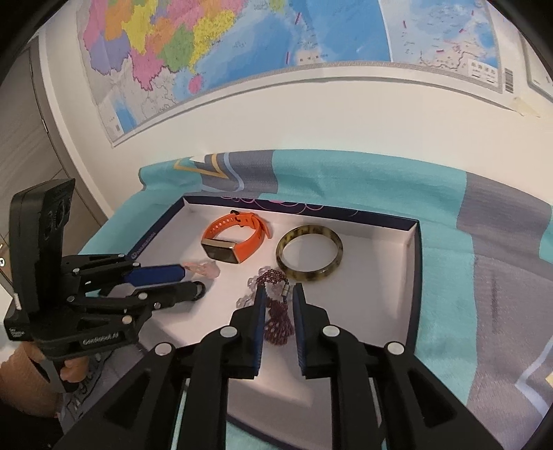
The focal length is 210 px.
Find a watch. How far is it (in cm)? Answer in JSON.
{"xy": [231, 252], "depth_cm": 19.4}
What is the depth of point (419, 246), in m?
0.136
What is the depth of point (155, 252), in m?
0.240
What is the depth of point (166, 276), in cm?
17.6
